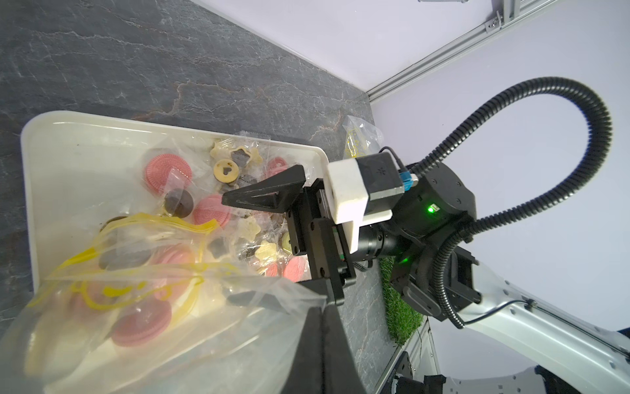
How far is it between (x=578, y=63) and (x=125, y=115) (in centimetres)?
88.9

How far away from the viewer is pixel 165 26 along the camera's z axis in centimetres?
29.2

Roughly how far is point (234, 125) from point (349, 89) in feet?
1.454

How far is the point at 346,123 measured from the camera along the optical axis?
574 mm

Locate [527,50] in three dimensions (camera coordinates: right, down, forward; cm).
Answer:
(53.6, -34.4, 56.4)

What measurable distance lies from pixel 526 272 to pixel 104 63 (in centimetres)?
94.5

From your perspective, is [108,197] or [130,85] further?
[130,85]

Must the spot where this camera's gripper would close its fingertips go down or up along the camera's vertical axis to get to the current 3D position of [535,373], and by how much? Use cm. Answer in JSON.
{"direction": "down", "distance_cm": 18.2}

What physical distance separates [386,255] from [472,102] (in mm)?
638

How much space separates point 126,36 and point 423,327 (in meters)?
0.936

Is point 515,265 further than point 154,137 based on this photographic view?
Yes

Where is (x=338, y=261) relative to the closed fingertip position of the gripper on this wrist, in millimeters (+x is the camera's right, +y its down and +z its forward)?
(16, -3, 73)

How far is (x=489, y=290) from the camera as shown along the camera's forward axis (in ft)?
0.723

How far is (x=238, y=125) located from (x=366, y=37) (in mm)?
398

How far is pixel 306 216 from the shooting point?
194 mm

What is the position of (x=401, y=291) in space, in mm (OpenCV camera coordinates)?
(86, 92, 224)

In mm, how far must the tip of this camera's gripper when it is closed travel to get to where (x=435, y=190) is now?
134

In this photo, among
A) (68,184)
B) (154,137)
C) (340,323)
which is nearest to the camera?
(340,323)

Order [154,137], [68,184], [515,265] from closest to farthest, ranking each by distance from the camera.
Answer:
1. [68,184]
2. [154,137]
3. [515,265]

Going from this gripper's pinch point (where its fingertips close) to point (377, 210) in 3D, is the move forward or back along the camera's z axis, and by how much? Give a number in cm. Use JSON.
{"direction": "forward", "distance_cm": 4.3}

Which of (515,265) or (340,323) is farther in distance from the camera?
(515,265)

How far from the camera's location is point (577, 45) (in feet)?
1.684

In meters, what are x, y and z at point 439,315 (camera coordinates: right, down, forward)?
(0.122, 0.113, 0.222)

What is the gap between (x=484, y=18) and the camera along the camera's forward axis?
1.880ft

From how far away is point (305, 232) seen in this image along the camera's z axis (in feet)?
0.632

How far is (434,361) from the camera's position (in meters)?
0.735

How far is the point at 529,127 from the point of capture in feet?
1.892
